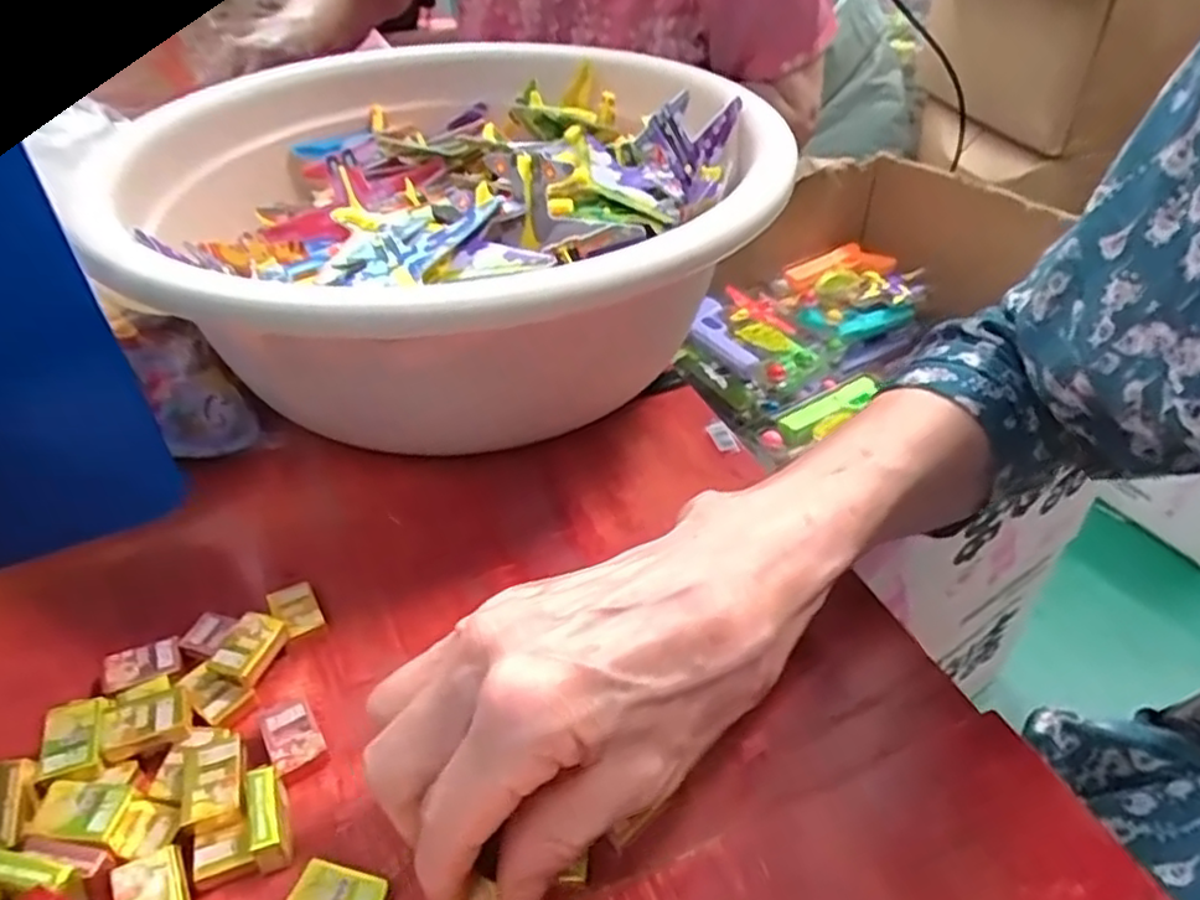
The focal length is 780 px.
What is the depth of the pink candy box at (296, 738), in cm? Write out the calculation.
Edges: (275, 705), (305, 765)
Actual size ≈ 2.2 cm
Apparent size = √((305 − 275)² + (765 − 705)²) = 67 px
Depth = focal length × actual size ÷ apparent size = 780 × 2.2 ÷ 67 = 25.6 cm
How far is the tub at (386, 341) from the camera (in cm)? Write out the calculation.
Edges: (64, 222), (796, 157)
Actual size ≈ 37.7 cm
Apparent size = √((796 − 64)² + (222 − 157)²) = 735 px
Depth = focal length × actual size ÷ apparent size = 780 × 37.7 ÷ 735 = 40.0 cm
